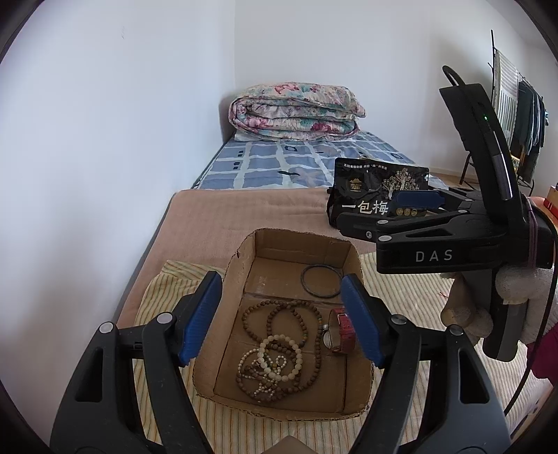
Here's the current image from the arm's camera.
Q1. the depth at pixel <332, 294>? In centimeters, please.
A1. approximately 30.6 cm

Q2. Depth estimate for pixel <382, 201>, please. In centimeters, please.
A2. approximately 43.2 cm

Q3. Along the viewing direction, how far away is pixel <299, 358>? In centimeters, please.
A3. approximately 21.7 cm

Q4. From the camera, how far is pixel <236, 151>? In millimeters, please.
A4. approximately 981 mm

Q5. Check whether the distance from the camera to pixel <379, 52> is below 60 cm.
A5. no

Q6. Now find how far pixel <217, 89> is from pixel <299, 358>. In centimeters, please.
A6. approximately 109.1 cm

